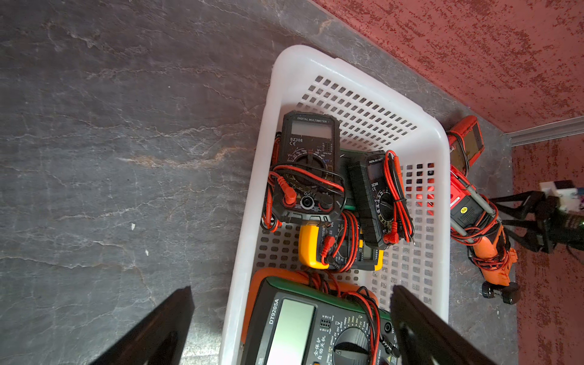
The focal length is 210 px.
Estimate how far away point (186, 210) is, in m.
0.23
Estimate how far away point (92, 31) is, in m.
0.21
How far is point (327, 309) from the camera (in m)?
0.20
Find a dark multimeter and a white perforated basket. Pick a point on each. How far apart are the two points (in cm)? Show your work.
Dark multimeter: at (309, 327), depth ≈ 19.3 cm
White perforated basket: at (317, 82), depth ≈ 22.0 cm
Offset across the image ≈ 22.7 cm
Depth offset = 22.0 - 19.3 = 2.7 cm
Distance = √(offset across the image² + depth offset²) = √(22.7² + 2.7²) = 22.9 cm
